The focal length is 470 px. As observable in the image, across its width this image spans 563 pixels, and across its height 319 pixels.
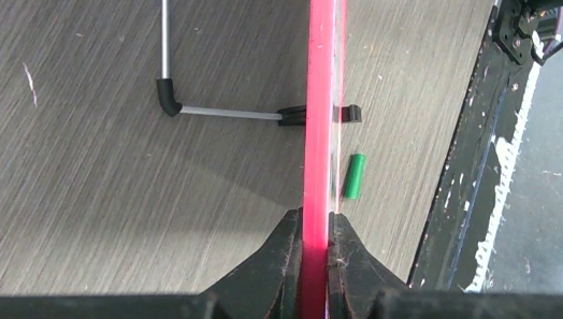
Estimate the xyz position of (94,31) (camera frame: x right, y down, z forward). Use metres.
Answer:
(-0.117, -0.081, 0.303)

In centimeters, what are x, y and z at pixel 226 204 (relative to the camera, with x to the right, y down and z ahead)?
(-4.1, 3.4, 35.5)

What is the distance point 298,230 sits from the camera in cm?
12.6

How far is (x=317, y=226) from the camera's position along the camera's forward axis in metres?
0.115

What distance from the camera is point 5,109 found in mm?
278

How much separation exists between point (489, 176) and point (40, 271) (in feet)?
1.577

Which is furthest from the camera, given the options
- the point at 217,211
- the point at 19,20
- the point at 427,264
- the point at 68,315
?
the point at 427,264

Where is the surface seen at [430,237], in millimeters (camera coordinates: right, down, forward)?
(162, 85, 489)

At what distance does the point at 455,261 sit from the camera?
513mm

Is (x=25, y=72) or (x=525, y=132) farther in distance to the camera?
(x=525, y=132)

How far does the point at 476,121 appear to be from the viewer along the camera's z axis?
0.536 m

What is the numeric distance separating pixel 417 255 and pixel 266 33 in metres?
0.275

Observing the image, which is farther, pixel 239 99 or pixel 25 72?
pixel 239 99

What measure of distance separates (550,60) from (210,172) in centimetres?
54.8

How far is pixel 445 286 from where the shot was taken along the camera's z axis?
1.649ft

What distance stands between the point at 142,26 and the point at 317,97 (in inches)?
9.40

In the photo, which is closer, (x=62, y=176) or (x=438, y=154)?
(x=62, y=176)

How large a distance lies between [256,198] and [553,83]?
20.38 inches

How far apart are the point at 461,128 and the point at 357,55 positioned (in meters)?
0.175

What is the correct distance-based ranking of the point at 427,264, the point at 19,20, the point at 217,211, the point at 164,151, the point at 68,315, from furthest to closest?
1. the point at 427,264
2. the point at 217,211
3. the point at 164,151
4. the point at 19,20
5. the point at 68,315

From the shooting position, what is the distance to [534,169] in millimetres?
614

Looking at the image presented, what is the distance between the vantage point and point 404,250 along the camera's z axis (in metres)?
0.467

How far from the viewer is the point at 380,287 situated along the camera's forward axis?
0.085 metres
